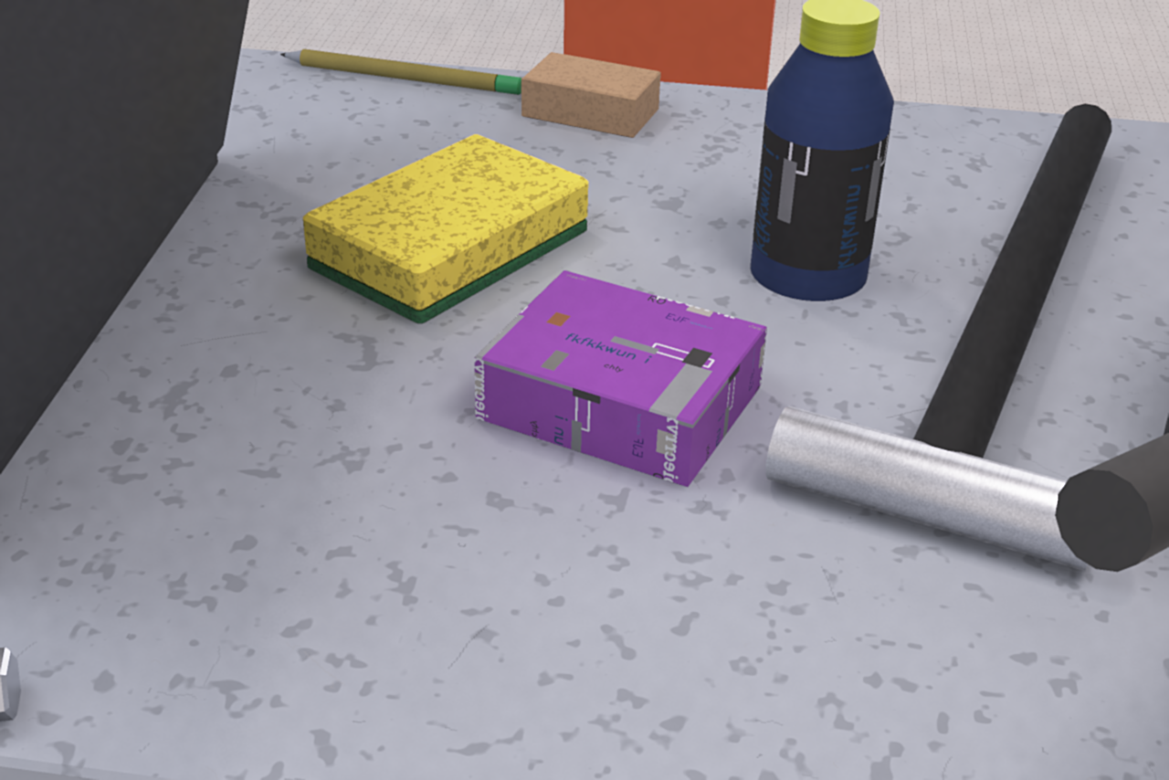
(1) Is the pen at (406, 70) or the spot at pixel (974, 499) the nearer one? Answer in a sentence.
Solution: The spot at pixel (974, 499) is closest.
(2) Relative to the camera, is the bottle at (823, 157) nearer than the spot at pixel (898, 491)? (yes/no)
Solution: No
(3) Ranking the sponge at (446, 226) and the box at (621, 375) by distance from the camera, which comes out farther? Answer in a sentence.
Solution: The sponge is the farther one.
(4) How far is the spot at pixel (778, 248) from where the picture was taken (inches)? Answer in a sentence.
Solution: That's 24.8 inches.
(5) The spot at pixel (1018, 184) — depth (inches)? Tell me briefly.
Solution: About 28.7 inches from the camera.
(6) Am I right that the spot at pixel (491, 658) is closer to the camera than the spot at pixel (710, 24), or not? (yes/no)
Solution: Yes
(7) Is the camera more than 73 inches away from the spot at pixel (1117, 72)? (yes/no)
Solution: Yes
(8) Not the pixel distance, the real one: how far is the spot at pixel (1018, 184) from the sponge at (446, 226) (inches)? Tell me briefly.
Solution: Approximately 11.3 inches.
